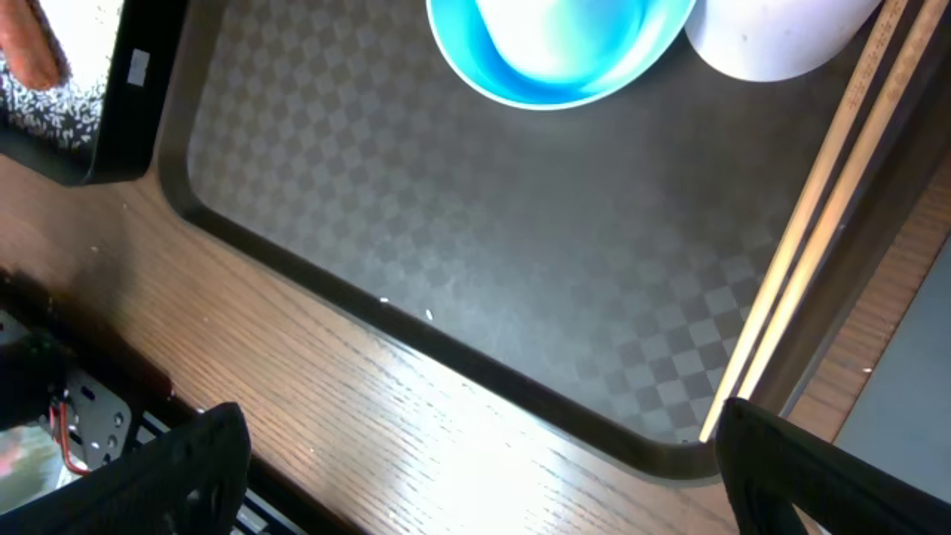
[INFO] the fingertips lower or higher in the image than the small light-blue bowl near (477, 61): lower
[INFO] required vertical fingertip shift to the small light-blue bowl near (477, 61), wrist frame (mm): 64 up
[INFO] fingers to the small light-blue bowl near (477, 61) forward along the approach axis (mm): 179
